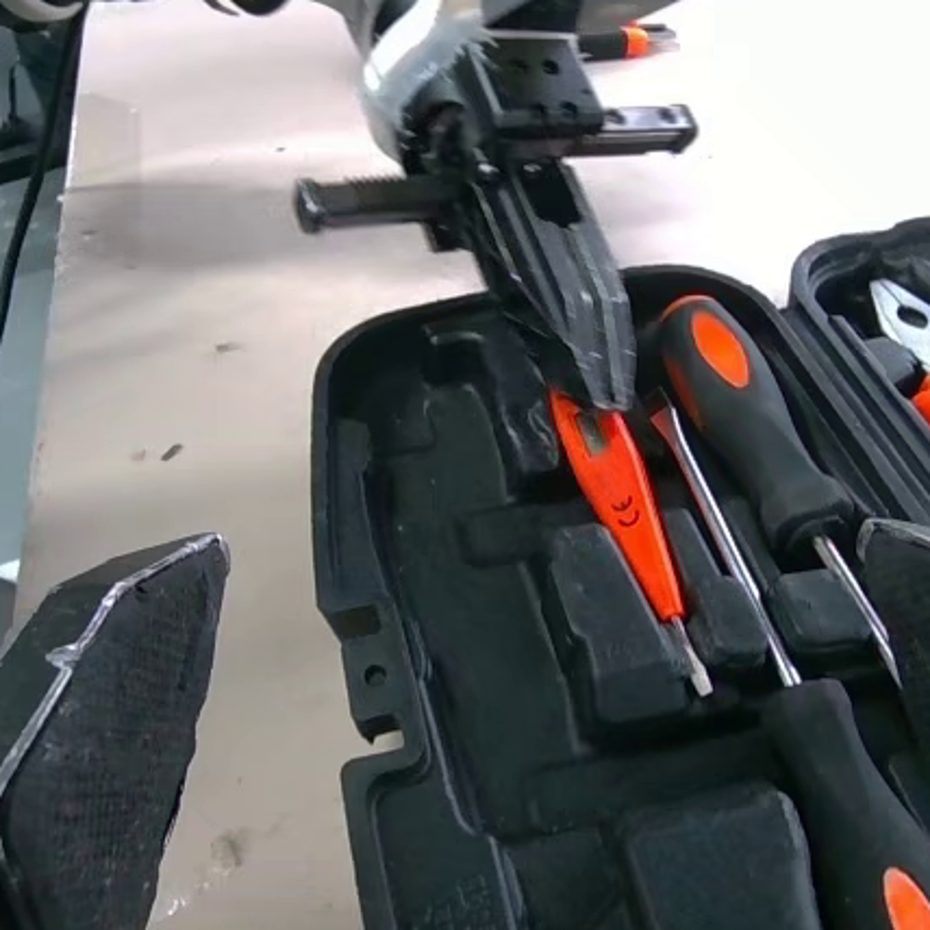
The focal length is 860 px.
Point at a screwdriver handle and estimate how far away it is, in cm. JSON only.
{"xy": [909, 926], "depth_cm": 14.9}
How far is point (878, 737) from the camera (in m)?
0.178
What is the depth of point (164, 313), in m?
0.312
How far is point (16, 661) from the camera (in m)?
0.067
